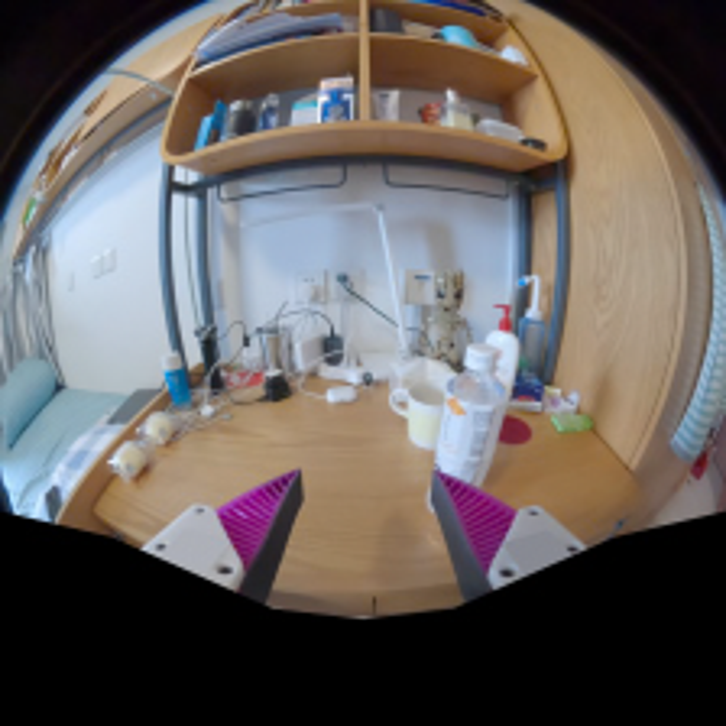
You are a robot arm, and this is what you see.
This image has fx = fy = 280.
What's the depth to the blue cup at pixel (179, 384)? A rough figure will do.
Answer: About 19 in from the camera.
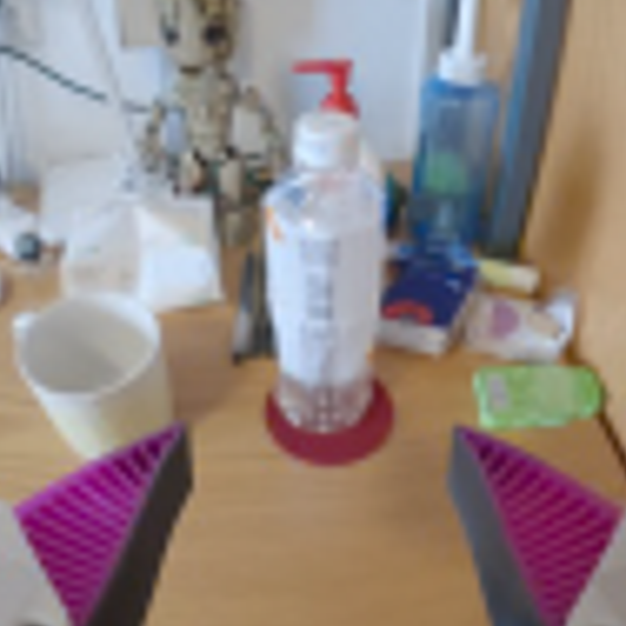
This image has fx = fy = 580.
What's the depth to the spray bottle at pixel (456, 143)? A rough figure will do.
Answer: About 17 in from the camera.
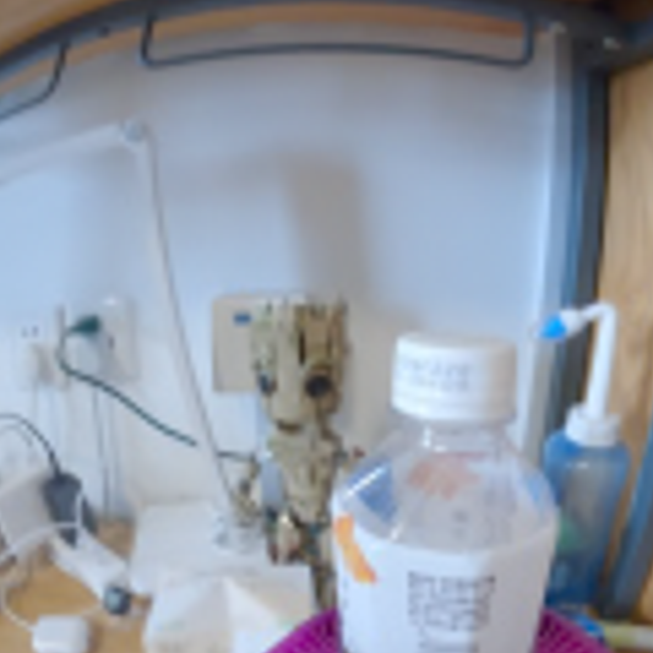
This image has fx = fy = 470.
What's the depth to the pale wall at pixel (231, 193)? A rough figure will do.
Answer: About 17 in from the camera.
